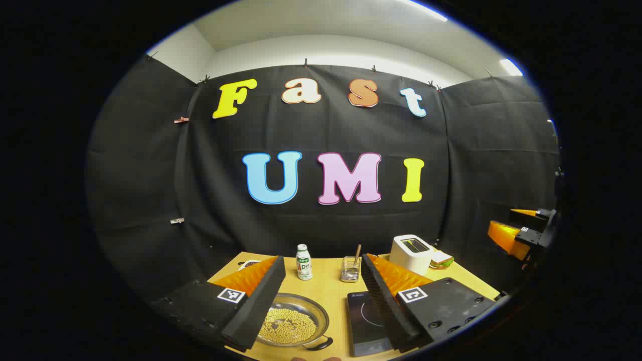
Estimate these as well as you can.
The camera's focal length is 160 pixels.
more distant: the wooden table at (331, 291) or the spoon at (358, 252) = The spoon.
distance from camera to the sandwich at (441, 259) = 19.0 inches.
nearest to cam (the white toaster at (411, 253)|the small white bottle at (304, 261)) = The white toaster.
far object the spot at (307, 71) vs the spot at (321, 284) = The spot at (307, 71).
